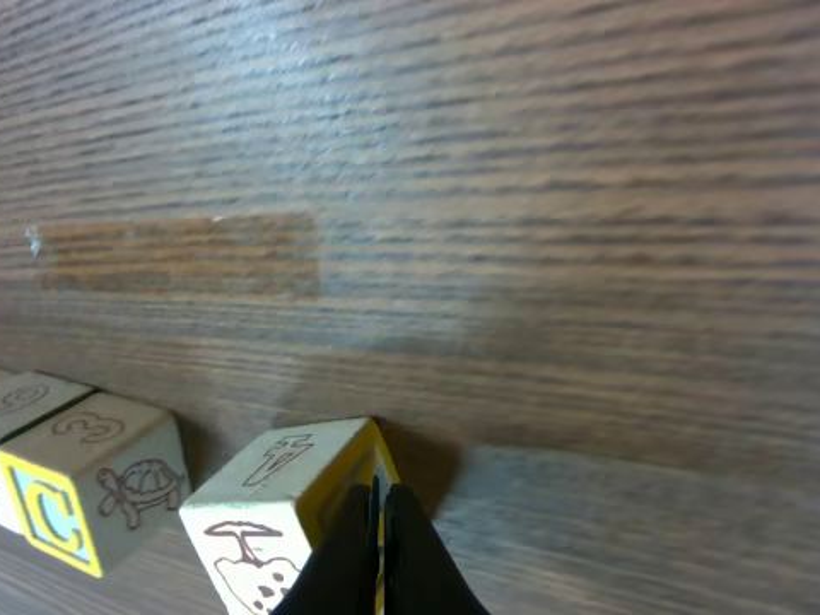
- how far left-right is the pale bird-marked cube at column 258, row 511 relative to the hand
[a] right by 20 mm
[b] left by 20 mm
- b
